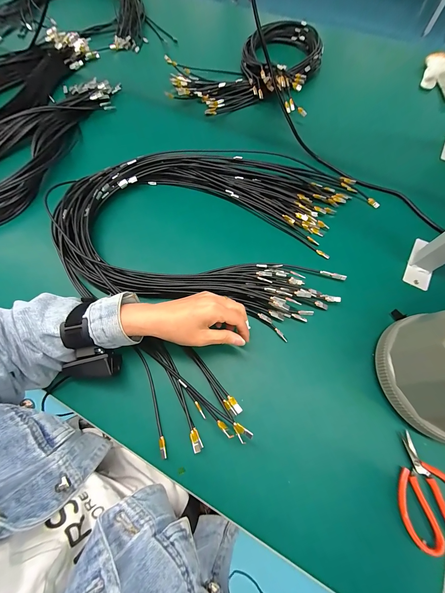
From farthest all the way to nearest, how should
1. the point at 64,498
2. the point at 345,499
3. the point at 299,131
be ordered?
1. the point at 299,131
2. the point at 345,499
3. the point at 64,498

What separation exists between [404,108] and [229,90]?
45.0 centimetres

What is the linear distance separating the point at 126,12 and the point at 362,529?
1371 millimetres

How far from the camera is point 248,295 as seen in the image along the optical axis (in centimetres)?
36.1

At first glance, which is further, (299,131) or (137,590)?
(299,131)

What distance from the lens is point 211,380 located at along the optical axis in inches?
12.66

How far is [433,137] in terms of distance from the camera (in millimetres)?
556

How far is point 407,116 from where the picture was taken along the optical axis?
0.593 m

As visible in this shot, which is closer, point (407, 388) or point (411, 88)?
point (407, 388)

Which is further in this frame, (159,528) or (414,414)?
(414,414)

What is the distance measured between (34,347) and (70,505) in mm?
168

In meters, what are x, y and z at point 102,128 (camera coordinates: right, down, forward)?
(-0.300, -0.421, 0.590)

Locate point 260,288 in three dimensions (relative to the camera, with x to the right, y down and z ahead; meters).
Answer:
(0.058, -0.012, 0.359)

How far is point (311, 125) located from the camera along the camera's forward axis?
1.885 ft

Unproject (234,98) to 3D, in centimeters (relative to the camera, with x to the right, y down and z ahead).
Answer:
(3.0, -49.5, 59.1)

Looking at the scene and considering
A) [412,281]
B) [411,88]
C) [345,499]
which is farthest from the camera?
[411,88]

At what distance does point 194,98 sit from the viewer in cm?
60.1

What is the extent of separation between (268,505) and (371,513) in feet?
0.399

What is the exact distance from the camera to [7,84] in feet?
2.031

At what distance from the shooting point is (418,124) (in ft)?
1.902

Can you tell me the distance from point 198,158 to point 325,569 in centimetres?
62.2

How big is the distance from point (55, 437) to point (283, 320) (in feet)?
1.010

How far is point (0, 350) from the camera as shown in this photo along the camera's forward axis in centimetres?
27.0
